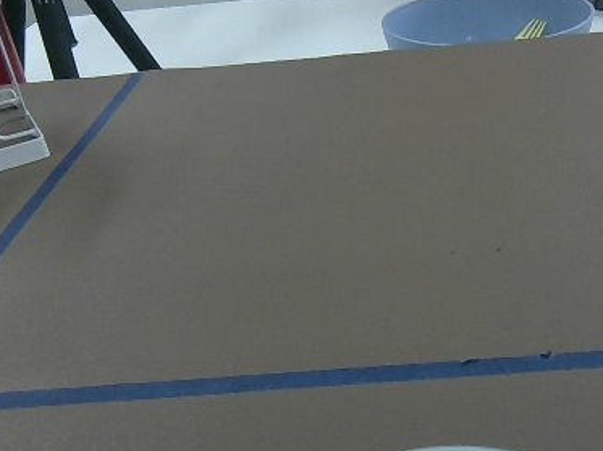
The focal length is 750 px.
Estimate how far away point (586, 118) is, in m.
0.474
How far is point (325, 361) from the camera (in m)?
0.300
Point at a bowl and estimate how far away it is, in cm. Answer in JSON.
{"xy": [468, 16], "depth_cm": 77.8}
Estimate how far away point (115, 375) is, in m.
0.304
